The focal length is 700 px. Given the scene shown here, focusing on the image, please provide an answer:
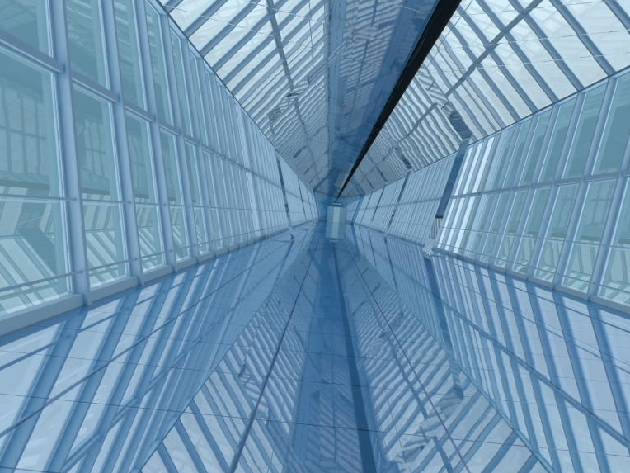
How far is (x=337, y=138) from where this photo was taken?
87.2 ft

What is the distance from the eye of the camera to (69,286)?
188 ft

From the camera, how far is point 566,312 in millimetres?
10800

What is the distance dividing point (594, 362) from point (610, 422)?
2.16 m

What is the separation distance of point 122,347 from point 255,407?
5.31 ft

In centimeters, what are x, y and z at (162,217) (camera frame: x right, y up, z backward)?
(-233, 30, -1127)

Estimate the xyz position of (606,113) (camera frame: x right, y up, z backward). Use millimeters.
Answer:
(6333, 2509, -15062)

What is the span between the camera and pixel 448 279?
49.4 ft

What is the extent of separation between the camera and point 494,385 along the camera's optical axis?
542 centimetres

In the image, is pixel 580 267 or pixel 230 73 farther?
pixel 580 267

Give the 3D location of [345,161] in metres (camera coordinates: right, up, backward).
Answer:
(1.55, 3.62, -36.29)

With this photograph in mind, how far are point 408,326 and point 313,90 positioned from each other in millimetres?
10280

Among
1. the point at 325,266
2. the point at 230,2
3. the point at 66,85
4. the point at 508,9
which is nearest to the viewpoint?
the point at 66,85

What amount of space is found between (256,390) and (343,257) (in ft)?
47.4

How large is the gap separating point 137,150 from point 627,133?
72.1 ft

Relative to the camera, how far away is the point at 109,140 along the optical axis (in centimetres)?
2517

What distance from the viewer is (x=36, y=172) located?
92.8 feet

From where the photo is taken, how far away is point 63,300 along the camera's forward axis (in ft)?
22.3

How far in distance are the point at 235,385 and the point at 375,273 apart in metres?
10.2

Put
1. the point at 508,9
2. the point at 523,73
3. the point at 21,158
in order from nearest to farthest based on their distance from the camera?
the point at 508,9 < the point at 523,73 < the point at 21,158

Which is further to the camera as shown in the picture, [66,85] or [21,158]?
[21,158]

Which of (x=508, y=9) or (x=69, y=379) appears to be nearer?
(x=69, y=379)

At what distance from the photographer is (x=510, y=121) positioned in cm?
2269
